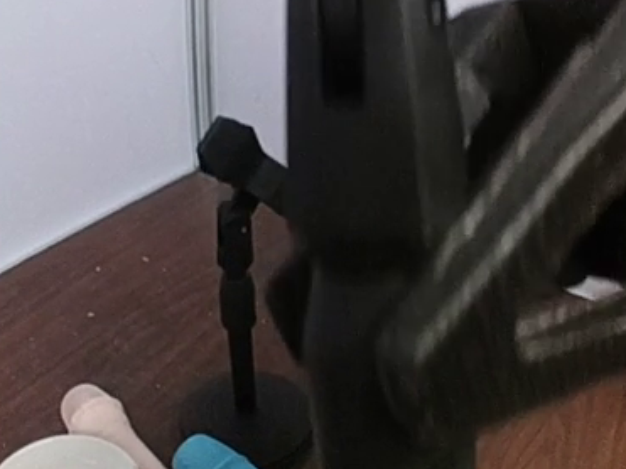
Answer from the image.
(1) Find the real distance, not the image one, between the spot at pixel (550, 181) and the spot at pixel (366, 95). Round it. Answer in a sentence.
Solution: It comes to 1in.
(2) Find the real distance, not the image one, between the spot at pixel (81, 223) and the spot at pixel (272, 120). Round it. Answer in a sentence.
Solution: It comes to 12in.
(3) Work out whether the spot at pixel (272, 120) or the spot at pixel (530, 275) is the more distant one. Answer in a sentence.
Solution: The spot at pixel (272, 120) is further away.
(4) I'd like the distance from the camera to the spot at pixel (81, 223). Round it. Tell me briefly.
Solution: Looks like 29in.
